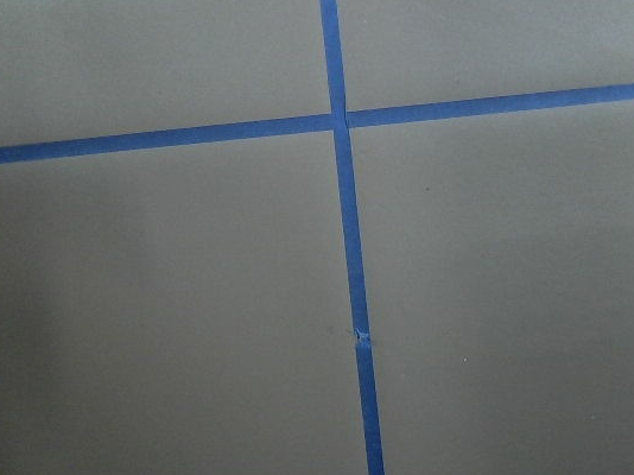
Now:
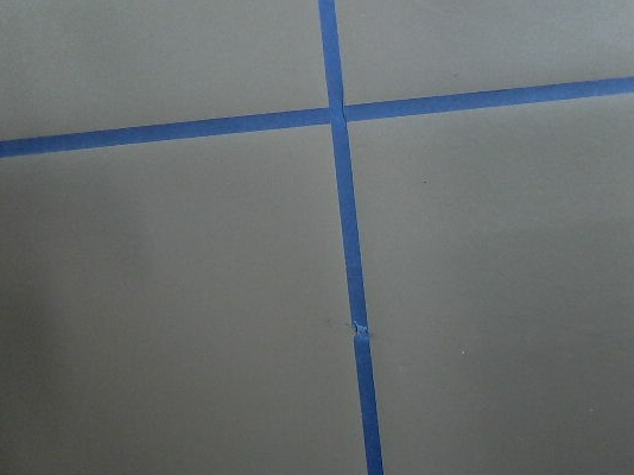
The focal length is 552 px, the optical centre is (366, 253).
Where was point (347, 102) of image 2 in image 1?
[349, 108]
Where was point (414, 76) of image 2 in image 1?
[417, 82]
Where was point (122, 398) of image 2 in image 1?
[124, 404]
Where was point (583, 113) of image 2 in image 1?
[586, 120]
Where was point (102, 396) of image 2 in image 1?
[103, 402]
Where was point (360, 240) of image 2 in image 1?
[362, 247]
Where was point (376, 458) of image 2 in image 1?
[378, 466]
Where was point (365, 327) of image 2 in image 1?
[366, 334]
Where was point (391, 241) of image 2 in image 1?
[393, 248]
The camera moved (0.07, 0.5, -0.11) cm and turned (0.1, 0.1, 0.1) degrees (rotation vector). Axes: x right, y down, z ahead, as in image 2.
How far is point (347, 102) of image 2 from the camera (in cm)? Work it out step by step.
Same point in image 1: (349, 108)
Lens distortion: small
Corrected for the turn = (349, 108) rotated by (-0.1, -0.1, -0.1) degrees = (348, 109)
Disparity in y = 109 - 102 = 7 px, too small to triangulate
Estimated depth: about 33.6 cm
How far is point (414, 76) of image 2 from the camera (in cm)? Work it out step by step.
Same point in image 1: (417, 82)
Lens distortion: small
Corrected for the turn = (417, 82) rotated by (-0.1, -0.1, -0.1) degrees = (416, 83)
Disparity in y = 83 - 76 = 7 px, too small to triangulate
Estimated depth: about 33.6 cm
